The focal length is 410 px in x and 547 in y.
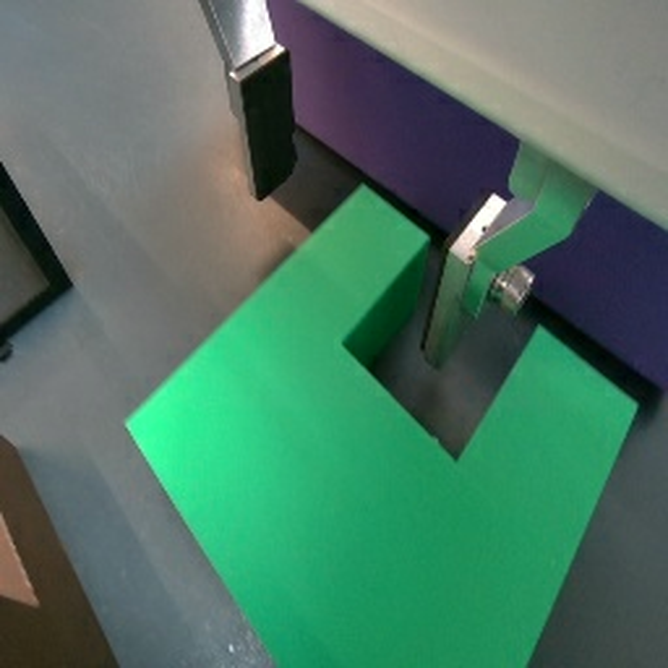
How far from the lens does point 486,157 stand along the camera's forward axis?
145mm

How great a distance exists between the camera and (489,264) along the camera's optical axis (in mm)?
105

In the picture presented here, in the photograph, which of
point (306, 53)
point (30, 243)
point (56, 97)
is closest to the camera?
point (30, 243)

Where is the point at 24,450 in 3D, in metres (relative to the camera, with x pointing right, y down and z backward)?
(-0.103, 0.030, -0.138)

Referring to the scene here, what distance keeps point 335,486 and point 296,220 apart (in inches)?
4.27

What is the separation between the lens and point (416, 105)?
0.15 meters

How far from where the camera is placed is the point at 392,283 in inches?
5.16

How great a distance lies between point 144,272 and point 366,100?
109mm

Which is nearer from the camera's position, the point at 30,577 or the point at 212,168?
the point at 30,577

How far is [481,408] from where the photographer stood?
0.473 feet

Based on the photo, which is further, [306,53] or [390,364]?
[306,53]

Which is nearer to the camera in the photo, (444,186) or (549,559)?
(549,559)

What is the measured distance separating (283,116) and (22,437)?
12.8cm

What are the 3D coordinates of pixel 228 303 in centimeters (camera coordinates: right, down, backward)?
(-4.0, -0.9, -16.5)

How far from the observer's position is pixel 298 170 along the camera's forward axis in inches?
7.88

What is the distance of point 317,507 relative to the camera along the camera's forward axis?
0.327ft

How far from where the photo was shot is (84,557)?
123 millimetres

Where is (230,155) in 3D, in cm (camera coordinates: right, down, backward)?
(-4.9, -6.8, -20.6)

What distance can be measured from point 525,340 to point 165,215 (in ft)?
0.53

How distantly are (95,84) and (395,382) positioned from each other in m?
0.22

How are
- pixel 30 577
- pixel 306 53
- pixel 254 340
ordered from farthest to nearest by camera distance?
pixel 306 53
pixel 254 340
pixel 30 577

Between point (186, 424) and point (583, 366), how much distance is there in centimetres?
11.3

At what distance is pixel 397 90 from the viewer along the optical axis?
0.517ft
